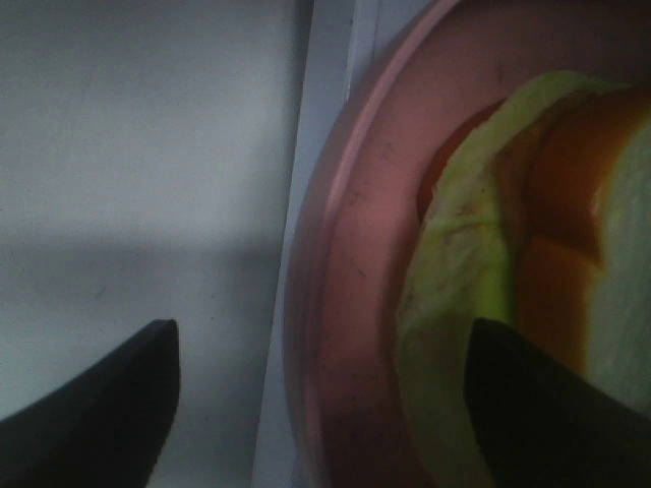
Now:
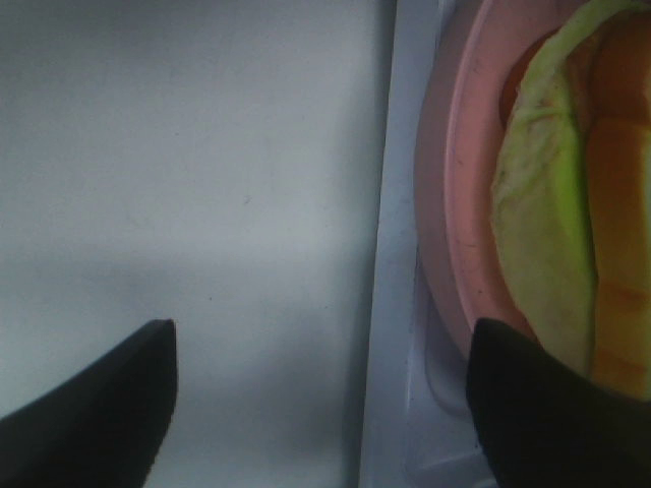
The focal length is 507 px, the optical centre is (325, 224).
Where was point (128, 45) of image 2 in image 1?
out of view
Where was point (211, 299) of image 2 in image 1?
hidden
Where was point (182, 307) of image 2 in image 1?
hidden
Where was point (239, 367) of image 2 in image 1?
out of view
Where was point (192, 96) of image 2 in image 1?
[30, 164]
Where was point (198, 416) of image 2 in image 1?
out of view
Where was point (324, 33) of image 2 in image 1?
[220, 87]
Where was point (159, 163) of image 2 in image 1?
out of view
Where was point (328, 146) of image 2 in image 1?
[220, 223]
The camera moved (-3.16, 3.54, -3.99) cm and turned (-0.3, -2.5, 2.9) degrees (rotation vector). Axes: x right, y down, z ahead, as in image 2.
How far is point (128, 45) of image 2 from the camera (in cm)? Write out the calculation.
In image 1: out of view, so can't triangulate
Depth ≈ 18.7 cm
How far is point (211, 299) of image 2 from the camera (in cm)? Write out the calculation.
In image 1: hidden, so can't triangulate
Depth ≈ 21.1 cm
